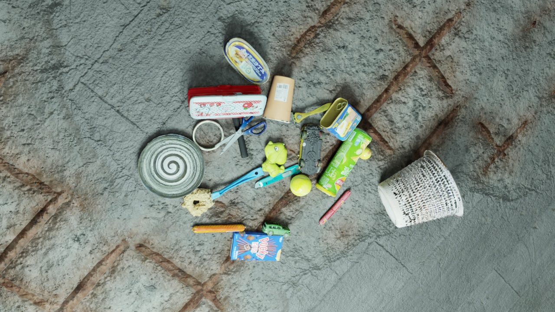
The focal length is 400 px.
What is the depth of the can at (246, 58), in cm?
107.3
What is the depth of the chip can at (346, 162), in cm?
121.1
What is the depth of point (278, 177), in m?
1.192
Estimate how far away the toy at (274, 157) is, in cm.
117.1
